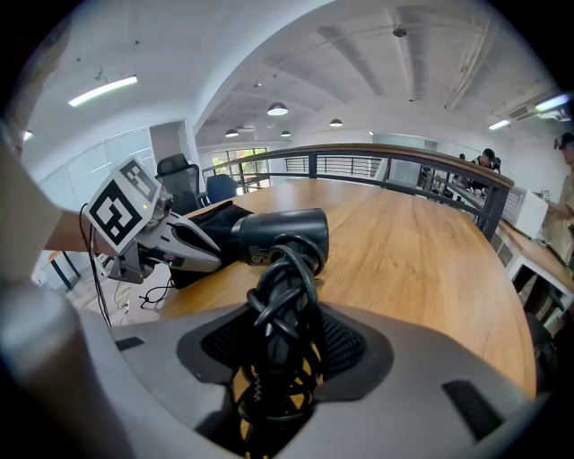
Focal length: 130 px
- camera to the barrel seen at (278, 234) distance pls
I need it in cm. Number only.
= 13.9
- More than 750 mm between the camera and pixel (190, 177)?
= yes
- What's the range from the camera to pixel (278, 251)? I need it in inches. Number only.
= 4.7
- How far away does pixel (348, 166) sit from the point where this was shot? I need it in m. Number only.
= 5.583
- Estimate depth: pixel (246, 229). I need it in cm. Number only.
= 14.5
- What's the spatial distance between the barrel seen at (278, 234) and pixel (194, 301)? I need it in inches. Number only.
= 6.1
